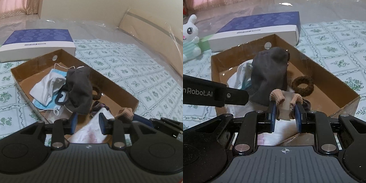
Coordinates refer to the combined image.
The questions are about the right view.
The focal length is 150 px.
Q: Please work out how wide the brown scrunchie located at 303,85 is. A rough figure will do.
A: 5 cm.
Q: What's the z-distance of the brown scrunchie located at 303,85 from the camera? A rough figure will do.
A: 34 cm.
